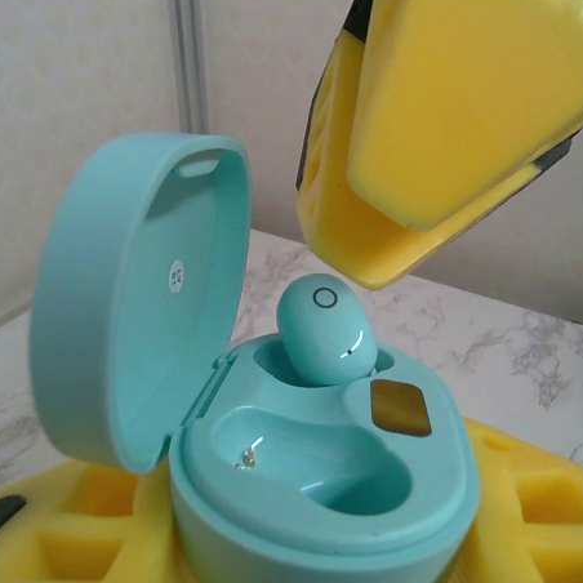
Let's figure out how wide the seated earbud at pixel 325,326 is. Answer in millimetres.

approximately 15mm

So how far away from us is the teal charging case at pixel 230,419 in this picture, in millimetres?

approximately 66mm

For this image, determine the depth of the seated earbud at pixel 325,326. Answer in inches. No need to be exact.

approximately 3in

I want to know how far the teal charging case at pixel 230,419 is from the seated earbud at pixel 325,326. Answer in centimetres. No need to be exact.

approximately 2cm

